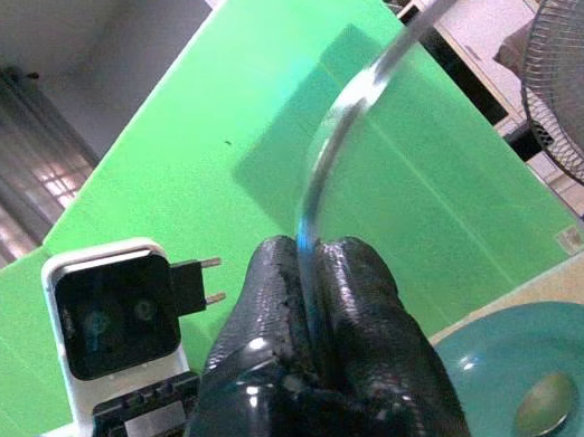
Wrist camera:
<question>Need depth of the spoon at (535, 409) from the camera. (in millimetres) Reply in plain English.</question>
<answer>The distance between the lens and the spoon at (535, 409) is 337 mm.</answer>
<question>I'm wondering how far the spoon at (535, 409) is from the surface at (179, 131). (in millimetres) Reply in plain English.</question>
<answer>In the real scene, the surface at (179, 131) and the spoon at (535, 409) are separated by 494 mm, point to point.</answer>
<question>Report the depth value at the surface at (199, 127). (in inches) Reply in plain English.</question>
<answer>The surface at (199, 127) appears at a camera distance of 23.3 in.</answer>
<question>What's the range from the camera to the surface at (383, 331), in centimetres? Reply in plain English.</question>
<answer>The surface at (383, 331) is at a depth of 6.7 cm.</answer>
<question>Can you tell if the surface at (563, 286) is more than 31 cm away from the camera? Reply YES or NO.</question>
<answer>YES</answer>
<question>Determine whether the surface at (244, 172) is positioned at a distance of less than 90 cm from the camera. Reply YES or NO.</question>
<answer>YES</answer>
